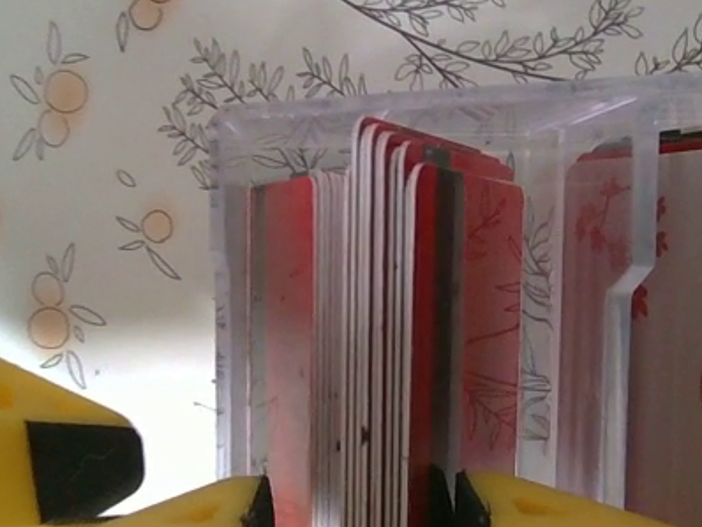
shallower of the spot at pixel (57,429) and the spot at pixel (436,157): the spot at pixel (436,157)
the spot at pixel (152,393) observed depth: 173mm
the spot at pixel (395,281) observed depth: 88mm
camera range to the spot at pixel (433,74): 147mm
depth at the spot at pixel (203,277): 167mm
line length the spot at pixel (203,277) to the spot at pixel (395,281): 89mm
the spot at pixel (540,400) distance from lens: 145mm
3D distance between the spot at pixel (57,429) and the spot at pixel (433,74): 102mm
